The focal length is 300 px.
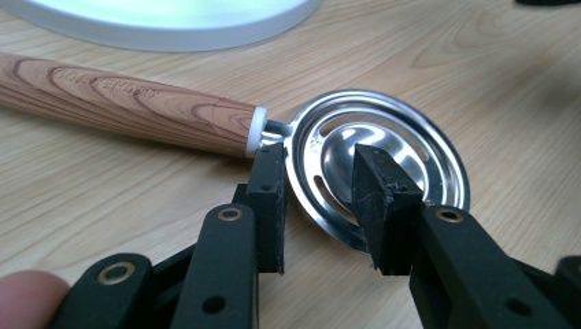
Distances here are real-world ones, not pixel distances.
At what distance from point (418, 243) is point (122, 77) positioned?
0.346 ft

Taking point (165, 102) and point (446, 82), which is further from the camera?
point (446, 82)

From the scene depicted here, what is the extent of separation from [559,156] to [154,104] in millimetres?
198

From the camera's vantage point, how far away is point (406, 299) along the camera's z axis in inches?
4.08

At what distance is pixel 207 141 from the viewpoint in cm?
10.4

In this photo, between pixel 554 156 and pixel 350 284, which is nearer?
pixel 350 284

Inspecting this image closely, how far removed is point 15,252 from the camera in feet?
0.285

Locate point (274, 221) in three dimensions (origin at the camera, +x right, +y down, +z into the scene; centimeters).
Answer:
(-0.4, 1.3, 6.7)

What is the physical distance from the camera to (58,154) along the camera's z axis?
0.103 metres

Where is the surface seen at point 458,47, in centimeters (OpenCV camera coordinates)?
(10.7, -7.5, 18.8)

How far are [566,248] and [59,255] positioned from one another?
19.4 centimetres

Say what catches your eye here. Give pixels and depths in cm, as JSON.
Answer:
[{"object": "wood-grain handle", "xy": [130, 103], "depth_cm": 9.8}, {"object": "egg separator", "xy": [340, 156], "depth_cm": 10.3}]

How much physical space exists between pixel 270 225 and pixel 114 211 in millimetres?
62

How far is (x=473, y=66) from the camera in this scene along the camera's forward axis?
180 millimetres

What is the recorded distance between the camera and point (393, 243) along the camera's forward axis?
2.78 inches

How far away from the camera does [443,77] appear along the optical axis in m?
0.169

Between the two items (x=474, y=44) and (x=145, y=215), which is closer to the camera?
(x=145, y=215)

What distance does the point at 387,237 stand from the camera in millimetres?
71
